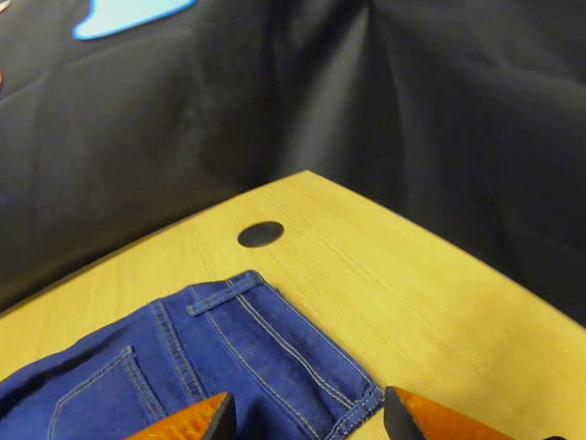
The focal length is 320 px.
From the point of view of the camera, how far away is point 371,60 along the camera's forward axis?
551 mm

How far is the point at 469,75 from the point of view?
0.467 m

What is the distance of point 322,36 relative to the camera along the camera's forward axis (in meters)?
0.475

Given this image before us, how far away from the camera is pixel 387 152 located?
0.674 m

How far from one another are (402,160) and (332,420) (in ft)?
2.263

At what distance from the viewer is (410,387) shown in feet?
0.504

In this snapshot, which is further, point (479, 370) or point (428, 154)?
point (428, 154)

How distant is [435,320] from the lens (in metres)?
0.201

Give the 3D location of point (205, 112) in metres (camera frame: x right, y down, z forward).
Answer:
(-0.127, -0.183, 0.417)

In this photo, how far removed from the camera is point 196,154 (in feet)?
1.433

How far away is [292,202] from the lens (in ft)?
1.453

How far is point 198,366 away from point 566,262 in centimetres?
64.4

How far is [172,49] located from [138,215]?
27.8 cm

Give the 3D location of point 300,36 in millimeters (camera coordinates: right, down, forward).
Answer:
(8, -371, 450)

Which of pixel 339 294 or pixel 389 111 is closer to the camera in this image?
pixel 339 294

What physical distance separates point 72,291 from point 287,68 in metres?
0.511

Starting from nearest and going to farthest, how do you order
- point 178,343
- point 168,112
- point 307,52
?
1. point 178,343
2. point 168,112
3. point 307,52

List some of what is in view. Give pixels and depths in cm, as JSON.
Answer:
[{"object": "waist", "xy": [306, 346], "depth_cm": 18.9}]
